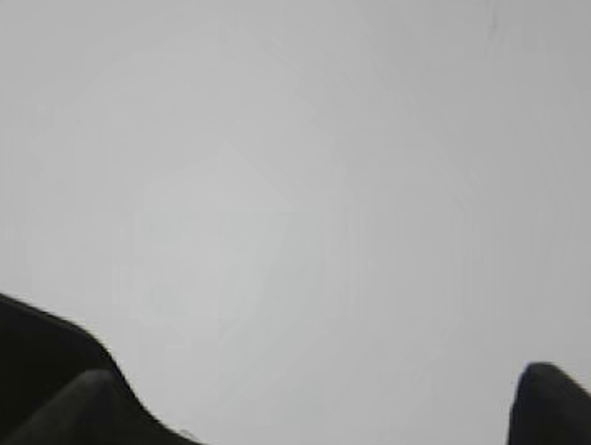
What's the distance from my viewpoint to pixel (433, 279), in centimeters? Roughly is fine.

roughly 33 centimeters

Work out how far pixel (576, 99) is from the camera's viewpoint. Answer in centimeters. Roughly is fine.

roughly 36 centimeters

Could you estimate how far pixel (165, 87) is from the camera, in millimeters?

roughly 375 millimeters

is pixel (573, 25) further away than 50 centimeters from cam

no

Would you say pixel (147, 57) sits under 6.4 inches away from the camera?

no

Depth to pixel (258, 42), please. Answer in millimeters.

roughly 384 millimeters

